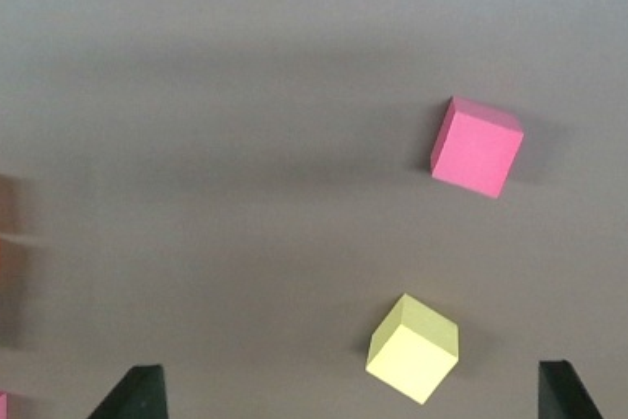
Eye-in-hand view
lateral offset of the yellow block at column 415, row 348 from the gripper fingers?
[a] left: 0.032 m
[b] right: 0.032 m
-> b
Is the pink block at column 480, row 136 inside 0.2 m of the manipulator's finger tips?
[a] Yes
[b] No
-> b
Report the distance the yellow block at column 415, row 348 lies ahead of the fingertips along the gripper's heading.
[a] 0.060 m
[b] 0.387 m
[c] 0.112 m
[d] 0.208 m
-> b
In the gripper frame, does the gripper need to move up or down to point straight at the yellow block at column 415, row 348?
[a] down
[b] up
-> a
